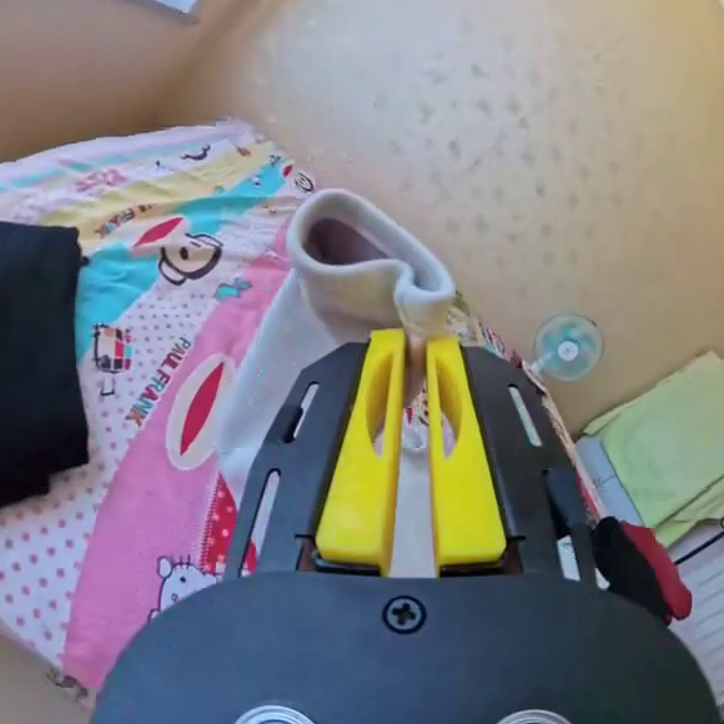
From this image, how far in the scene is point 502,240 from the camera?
191.3 cm

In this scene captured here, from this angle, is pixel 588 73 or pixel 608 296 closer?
pixel 588 73

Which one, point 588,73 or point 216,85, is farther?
point 216,85

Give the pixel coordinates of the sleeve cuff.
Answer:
[367, 260]

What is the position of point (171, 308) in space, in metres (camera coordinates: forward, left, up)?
(0.707, 0.415, 0.107)

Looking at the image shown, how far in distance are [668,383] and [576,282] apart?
4.754ft

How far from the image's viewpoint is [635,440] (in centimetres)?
227.5

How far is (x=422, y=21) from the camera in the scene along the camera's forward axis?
4.094 ft

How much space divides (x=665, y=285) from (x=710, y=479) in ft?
4.98

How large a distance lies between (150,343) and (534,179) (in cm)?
199.4

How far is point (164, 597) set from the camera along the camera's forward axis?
36.7cm

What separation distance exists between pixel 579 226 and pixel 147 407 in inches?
89.47

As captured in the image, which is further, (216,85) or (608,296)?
(608,296)

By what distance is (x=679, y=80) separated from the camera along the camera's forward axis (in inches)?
41.07

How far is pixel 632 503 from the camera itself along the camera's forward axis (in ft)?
6.63

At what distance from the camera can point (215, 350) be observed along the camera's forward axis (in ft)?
2.39

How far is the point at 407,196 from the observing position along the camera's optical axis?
1.84 meters

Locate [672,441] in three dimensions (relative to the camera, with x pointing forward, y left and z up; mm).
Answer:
(2014, -2389, -681)
